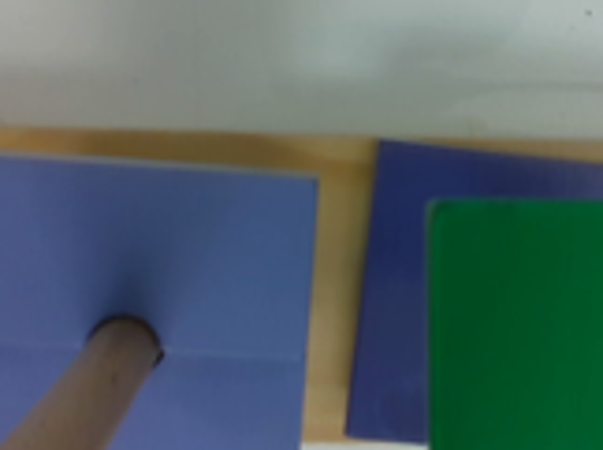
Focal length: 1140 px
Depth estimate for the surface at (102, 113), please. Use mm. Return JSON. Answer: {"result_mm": 323}
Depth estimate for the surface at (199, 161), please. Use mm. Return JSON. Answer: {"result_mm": 310}
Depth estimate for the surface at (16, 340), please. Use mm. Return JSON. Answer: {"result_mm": 241}
